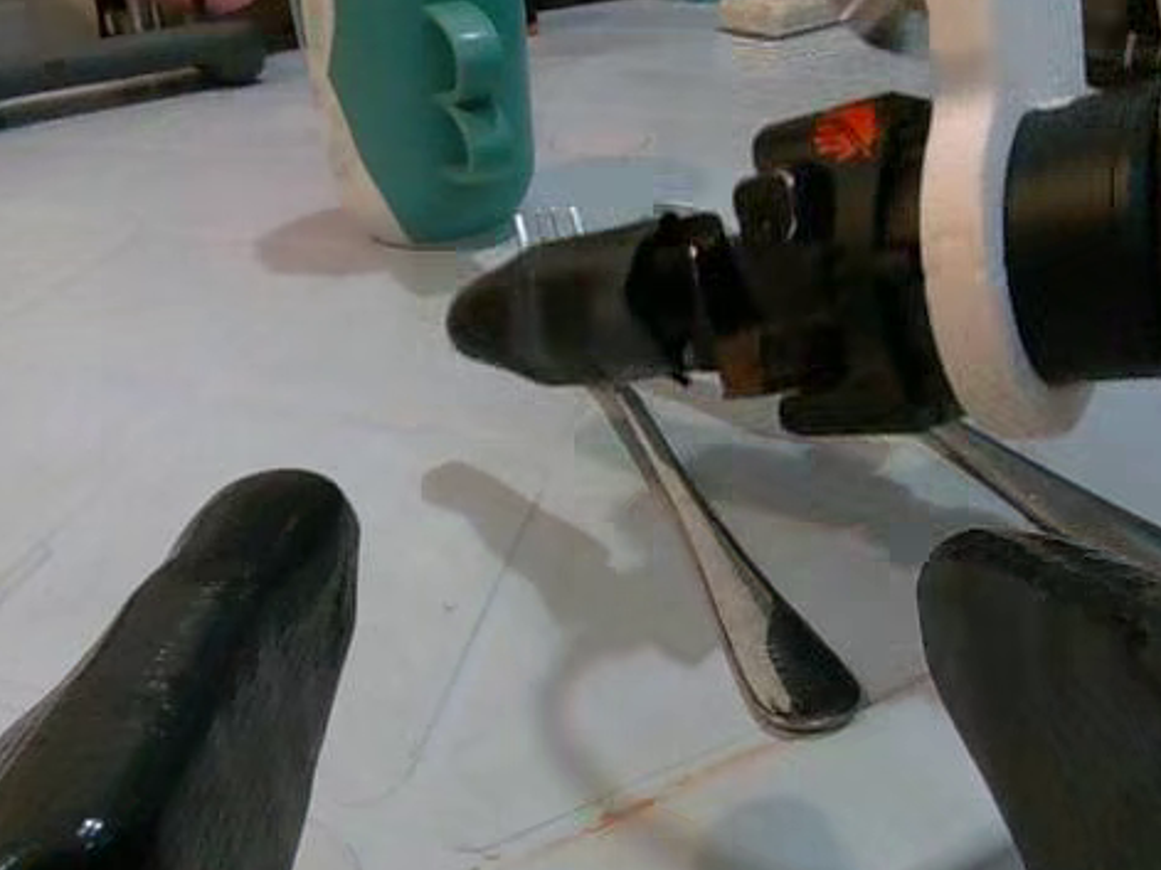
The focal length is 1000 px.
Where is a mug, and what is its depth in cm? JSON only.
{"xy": [412, 33], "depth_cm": 31.7}
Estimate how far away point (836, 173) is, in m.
0.169
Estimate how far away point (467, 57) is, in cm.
30.9
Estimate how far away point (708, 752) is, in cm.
17.1
